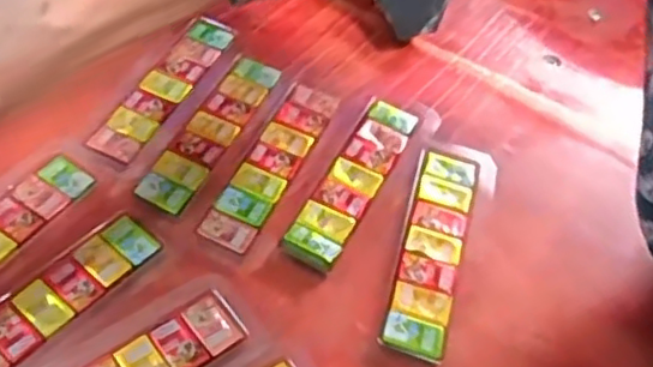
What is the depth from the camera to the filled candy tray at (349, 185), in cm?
38.2
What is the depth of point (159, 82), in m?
0.41
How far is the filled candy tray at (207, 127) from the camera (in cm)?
39.5
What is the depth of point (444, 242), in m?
0.35
